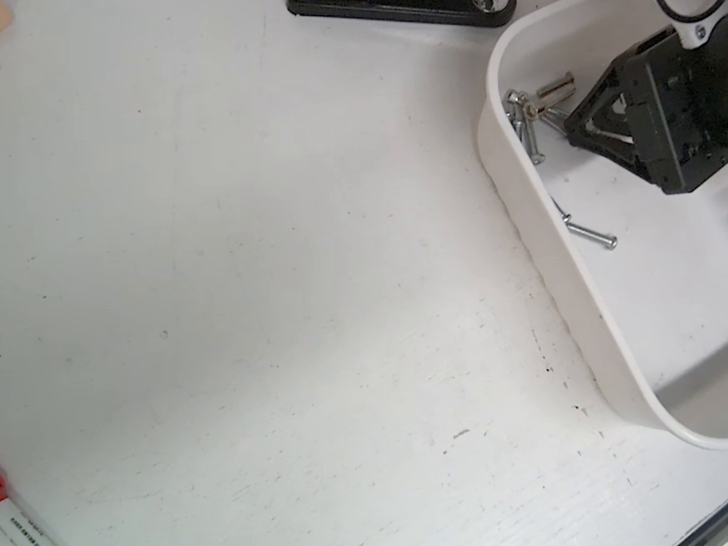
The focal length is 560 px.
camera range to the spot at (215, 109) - 35.3 centimetres.
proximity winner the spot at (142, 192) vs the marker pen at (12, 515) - The marker pen at (12, 515).
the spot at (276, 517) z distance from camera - 30.0 centimetres.
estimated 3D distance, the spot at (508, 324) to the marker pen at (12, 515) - 27.1 centimetres.
